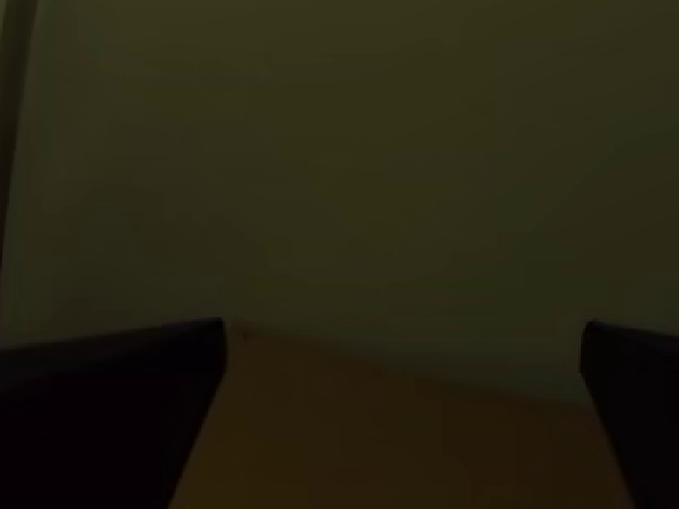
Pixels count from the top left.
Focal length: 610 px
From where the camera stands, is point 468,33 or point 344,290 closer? Point 468,33.
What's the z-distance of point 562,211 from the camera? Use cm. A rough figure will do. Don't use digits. Fifty-five centimetres.
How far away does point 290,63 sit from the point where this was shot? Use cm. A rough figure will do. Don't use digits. Fifty-nine centimetres.
